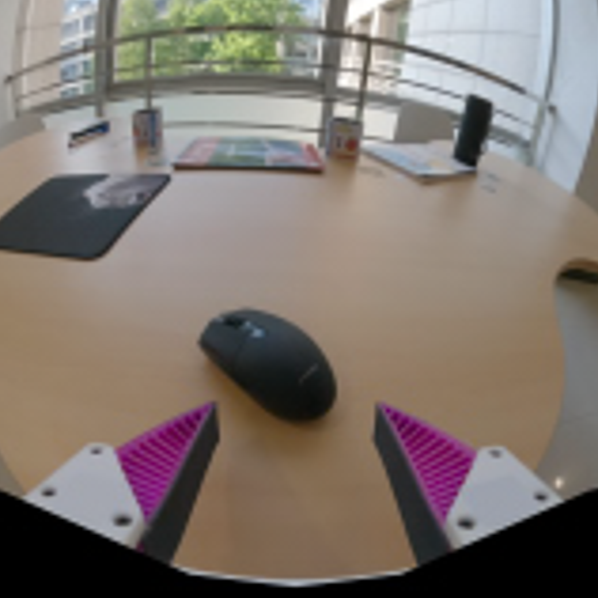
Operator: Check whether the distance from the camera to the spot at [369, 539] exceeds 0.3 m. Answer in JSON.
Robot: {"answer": false}
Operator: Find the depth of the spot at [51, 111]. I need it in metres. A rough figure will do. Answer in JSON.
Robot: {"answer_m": 1.61}
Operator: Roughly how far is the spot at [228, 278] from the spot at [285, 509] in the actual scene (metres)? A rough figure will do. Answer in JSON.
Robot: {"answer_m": 0.22}
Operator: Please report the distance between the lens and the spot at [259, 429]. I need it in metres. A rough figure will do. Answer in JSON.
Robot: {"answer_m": 0.21}
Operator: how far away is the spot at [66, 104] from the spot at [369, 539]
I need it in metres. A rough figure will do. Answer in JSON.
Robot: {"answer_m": 2.72}
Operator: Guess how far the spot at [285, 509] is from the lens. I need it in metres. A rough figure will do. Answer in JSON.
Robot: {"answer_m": 0.17}
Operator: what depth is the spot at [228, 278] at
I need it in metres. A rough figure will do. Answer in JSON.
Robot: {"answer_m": 0.33}
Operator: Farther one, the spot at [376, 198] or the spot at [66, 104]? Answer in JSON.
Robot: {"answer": "spot at [66, 104]"}
